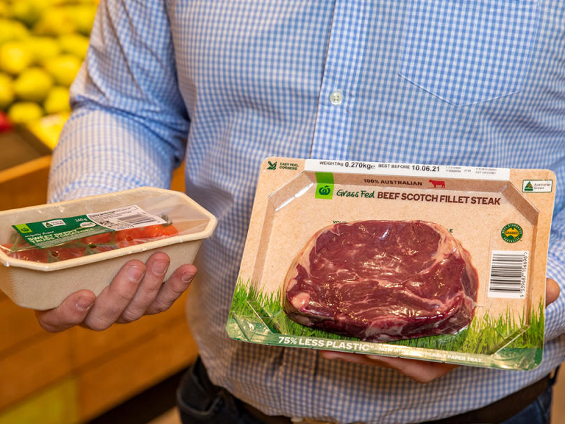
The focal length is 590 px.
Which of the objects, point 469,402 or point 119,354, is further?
point 119,354

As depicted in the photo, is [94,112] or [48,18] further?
[48,18]

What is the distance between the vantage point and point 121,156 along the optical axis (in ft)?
4.06

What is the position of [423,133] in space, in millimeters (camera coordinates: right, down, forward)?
(254, -142, 1067)

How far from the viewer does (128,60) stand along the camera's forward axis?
1276 mm

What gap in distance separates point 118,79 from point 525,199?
2.88 feet

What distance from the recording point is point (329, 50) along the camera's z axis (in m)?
1.06

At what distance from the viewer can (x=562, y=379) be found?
123 inches

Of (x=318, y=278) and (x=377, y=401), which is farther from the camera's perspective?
(x=377, y=401)

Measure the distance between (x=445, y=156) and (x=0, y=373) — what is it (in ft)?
5.92

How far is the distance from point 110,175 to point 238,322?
476mm

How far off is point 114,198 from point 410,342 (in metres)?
0.56

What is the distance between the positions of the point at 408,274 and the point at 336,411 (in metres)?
0.34

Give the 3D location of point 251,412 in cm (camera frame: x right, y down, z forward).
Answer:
(-7, 43, 128)

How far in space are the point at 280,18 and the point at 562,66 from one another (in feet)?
1.68

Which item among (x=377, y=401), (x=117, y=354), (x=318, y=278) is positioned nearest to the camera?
(x=318, y=278)

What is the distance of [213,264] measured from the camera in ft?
4.12

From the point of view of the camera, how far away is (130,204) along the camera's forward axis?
1060 mm

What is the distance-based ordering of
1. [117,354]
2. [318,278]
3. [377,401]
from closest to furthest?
[318,278], [377,401], [117,354]

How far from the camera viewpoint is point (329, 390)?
113 cm

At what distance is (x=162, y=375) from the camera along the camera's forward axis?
2686 mm

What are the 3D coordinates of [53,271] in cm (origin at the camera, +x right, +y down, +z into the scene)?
(-33, 8, 84)

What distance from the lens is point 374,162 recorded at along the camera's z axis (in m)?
1.00
